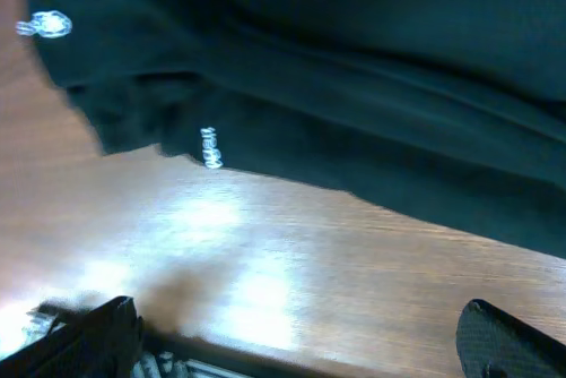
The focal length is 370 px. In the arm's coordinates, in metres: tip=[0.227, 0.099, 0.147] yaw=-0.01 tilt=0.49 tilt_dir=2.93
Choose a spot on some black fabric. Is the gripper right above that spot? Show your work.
Black fabric: pixel (453, 99)
Going straight down, the gripper lands at: (410, 174)
Offset right in the image ≈ 0.019 m
Offset up in the image ≈ 0.044 m
Image right, in the arm's axes = (cos(yaw), sin(yaw)) = (cos(-0.01), sin(-0.01)) = (1.000, -0.010)
Image up, in the arm's axes = (-sin(yaw), cos(yaw)) = (0.010, 1.000)
Move = offset right × image right + offset up × image up = 0.019 × (1.000, -0.010) + 0.044 × (0.010, 1.000) = (0.019, 0.044) m
Goal = tip + move = (0.227, 0.099) + (0.019, 0.044) = (0.246, 0.143) m
Distance to move = √(0.019² + 0.044²) = 0.048 m
Lined up (within 0.02 m)? 0.048 ≥ 0.02, so no
